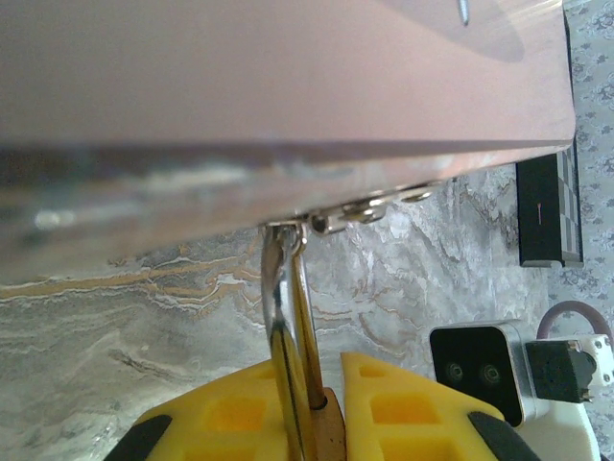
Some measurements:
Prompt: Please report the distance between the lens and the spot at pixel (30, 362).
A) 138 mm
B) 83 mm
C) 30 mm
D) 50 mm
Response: B)

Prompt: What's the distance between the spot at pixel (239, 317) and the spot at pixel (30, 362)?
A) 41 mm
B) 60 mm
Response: B)

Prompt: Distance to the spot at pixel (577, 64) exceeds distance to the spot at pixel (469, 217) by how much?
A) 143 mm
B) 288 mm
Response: B)

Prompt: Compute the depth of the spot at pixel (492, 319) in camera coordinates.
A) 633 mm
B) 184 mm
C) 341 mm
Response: C)

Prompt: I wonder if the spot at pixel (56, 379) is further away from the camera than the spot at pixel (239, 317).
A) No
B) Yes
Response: A)

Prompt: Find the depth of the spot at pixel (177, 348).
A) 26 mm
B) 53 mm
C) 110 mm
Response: C)

